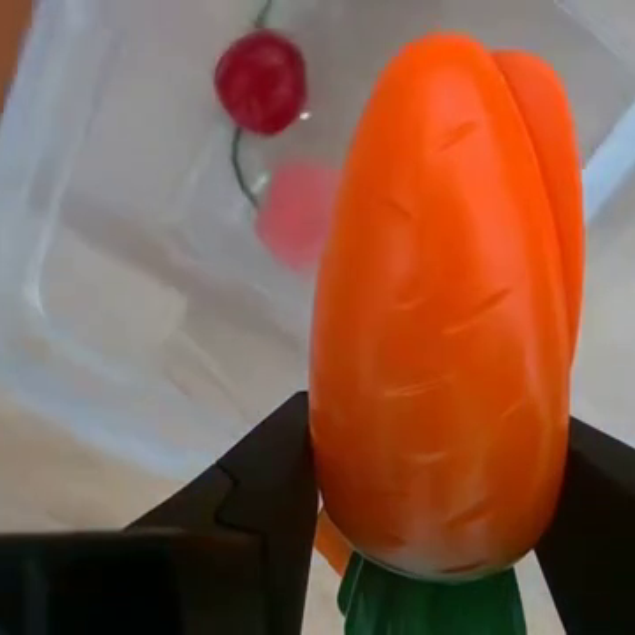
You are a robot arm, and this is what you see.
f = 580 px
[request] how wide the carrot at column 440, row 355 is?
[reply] 3.1 centimetres
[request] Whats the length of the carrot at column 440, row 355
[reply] 6.5 centimetres
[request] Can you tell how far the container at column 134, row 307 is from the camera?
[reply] 20.3 centimetres
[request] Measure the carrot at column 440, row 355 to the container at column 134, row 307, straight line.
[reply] 16.3 centimetres
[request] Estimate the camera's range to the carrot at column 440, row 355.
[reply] 6.5 centimetres
